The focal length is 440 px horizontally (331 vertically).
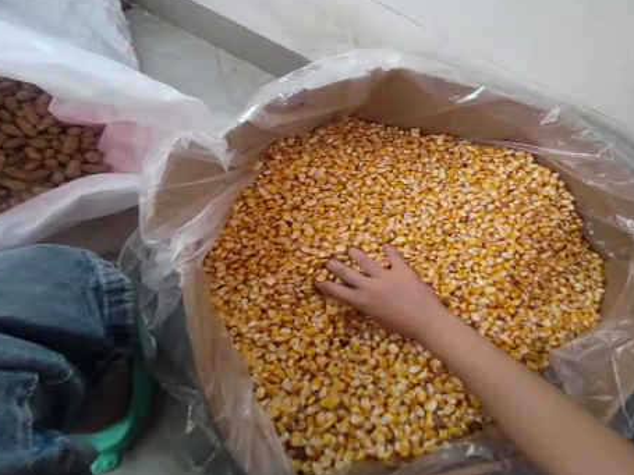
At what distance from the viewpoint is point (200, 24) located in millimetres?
626

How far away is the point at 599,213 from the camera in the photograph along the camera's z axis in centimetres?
47.4

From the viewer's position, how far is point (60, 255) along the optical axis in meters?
0.404

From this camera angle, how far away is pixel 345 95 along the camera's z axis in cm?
40.3

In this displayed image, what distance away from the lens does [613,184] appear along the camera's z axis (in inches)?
16.86

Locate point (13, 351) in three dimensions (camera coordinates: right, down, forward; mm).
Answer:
(-150, 70, 257)

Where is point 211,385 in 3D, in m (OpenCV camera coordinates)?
(-0.070, 0.128, 0.351)

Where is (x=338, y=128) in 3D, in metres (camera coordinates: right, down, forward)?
(0.025, -0.175, 0.509)

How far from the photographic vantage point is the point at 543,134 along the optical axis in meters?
0.442

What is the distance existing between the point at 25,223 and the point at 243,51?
0.454 m

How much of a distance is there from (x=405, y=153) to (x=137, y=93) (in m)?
0.297

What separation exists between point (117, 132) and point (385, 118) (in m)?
0.319

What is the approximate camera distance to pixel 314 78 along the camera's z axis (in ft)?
1.262

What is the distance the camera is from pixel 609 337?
16.41 inches

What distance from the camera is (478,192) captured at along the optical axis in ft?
1.582
